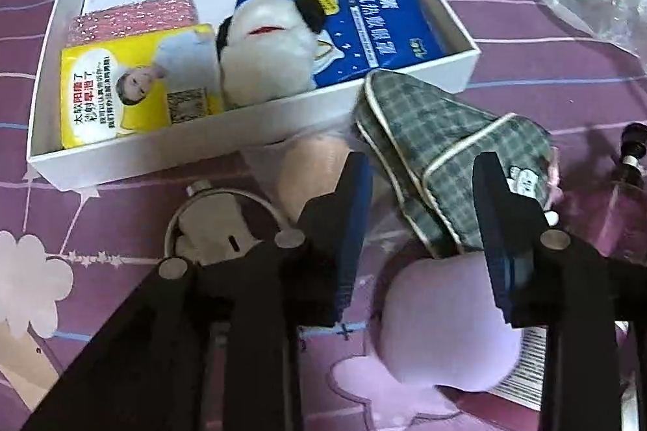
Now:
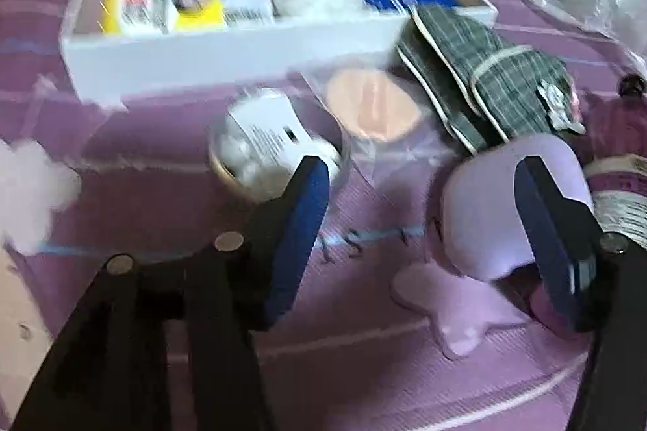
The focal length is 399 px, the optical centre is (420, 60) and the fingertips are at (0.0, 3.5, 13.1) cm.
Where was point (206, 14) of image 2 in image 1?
[151, 105]
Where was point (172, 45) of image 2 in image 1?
[121, 146]
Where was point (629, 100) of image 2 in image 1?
[618, 188]
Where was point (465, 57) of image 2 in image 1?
[418, 148]
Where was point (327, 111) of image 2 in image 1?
[270, 211]
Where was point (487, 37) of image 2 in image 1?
[448, 117]
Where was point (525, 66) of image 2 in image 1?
[493, 151]
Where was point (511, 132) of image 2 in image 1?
[463, 237]
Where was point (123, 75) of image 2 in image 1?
[87, 171]
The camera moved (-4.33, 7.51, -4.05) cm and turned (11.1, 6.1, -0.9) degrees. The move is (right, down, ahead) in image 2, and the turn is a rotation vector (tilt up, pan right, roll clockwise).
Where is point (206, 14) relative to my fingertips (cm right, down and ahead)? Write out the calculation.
Match in image 1: (151, 105)
Lens distortion: too large to triangulate
Depth: about 18.8 cm
Right of the camera: about -11.2 cm
Down from the camera: about -2.4 cm
From the fingertips = (right, down, depth) - fingertips = (-11.2, -2.4, 18.8) - (0.0, 3.5, 13.1) = (-11.2, -5.9, 5.7) cm
Would the fingertips close on that exact spot? no
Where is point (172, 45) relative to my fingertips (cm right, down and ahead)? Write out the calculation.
Match in image 1: (121, 146)
Lens distortion: too large to triangulate
Depth: about 16.2 cm
Right of the camera: about -11.7 cm
Down from the camera: about -0.7 cm
From the fingertips = (right, down, depth) - fingertips = (-11.7, -0.7, 16.2) - (0.0, 3.5, 13.1) = (-11.7, -4.2, 3.1) cm
Would the fingertips close on that exact spot? no
